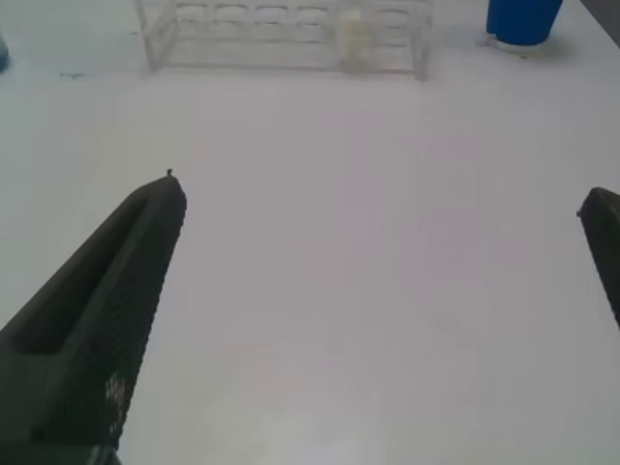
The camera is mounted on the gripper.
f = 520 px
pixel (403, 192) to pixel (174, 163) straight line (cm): 15.6
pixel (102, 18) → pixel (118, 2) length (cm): 3.9
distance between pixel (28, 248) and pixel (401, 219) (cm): 21.9
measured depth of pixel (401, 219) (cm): 31.9
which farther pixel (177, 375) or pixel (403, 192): pixel (403, 192)
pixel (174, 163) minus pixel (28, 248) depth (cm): 5.2
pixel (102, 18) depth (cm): 52.8
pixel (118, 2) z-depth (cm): 55.5
